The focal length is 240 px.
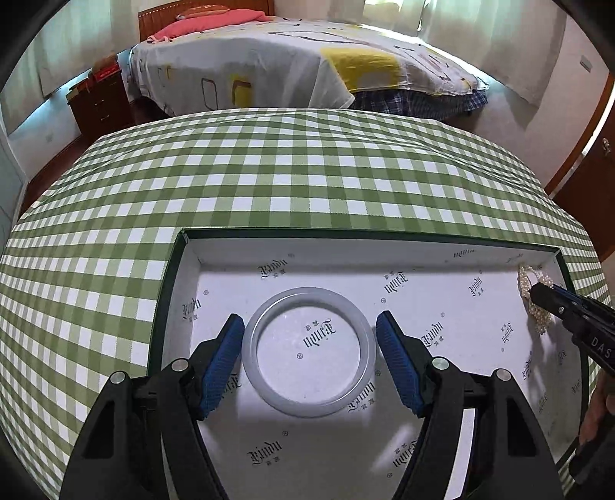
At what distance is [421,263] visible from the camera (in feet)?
0.467

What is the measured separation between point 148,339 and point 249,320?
68 mm

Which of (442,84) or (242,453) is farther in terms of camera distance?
(442,84)

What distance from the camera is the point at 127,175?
7.04 inches

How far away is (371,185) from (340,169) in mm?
30

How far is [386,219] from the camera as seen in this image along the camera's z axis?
0.567 feet

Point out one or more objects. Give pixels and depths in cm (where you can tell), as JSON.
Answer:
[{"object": "pale grey-white bangle", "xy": [250, 346]}, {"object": "dark wooden nightstand", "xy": [100, 104]}, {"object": "patterned cover", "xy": [288, 61], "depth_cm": 29.9}, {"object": "pearls", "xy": [524, 281]}, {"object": "open box", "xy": [184, 246], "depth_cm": 11.2}]

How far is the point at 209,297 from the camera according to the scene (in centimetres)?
12.8

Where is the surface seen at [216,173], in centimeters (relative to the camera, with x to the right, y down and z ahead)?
(-8.1, -7.3, 18.4)

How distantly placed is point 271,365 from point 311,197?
12.3 cm

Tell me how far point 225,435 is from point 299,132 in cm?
27.0

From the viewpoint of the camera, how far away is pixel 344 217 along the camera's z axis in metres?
0.170

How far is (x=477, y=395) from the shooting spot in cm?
5.5

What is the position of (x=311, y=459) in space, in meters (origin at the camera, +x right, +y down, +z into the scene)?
(0.000, 0.104, 0.088)

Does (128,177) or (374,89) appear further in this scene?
(374,89)

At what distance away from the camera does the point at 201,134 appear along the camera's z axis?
21.5cm

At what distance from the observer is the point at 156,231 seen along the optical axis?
14.9 cm

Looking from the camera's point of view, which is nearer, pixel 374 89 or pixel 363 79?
pixel 363 79
